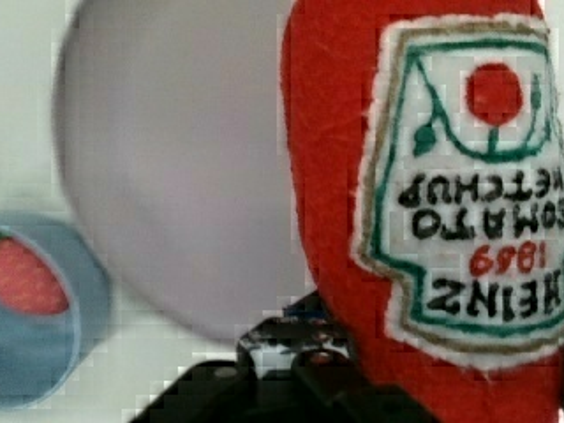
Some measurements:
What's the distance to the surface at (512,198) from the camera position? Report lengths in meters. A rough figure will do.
I'd estimate 0.11 meters.
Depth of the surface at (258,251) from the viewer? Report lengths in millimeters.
305 millimeters, roughly.
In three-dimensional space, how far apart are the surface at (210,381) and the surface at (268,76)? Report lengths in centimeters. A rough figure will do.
Looks like 23 centimeters.
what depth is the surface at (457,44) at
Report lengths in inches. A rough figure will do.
4 inches.
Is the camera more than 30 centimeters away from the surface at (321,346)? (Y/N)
N.
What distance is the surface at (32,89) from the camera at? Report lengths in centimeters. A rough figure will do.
Estimated at 33 centimeters.
